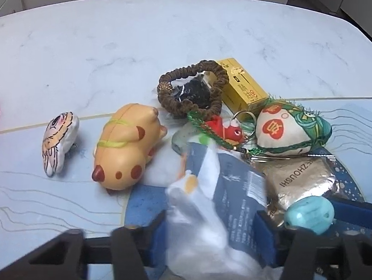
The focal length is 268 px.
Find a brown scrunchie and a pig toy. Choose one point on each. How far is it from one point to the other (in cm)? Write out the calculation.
Brown scrunchie: pixel (193, 92), depth ≈ 25.7 cm
Pig toy: pixel (126, 149), depth ≈ 19.7 cm
Gap in the image plane ≈ 7.3 cm
Depth gap = 25.7 − 19.7 = 6.0 cm
Straight-line distance = √(gap in the image plane² + depth gap²) = √(7.3² + 6.0²) = 9.4 cm
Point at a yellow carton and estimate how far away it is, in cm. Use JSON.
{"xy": [245, 85], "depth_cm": 27.6}
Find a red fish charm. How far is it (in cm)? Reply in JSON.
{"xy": [225, 129], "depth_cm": 24.9}
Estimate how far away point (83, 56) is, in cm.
30.6
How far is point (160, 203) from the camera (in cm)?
22.0
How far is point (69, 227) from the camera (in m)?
0.192
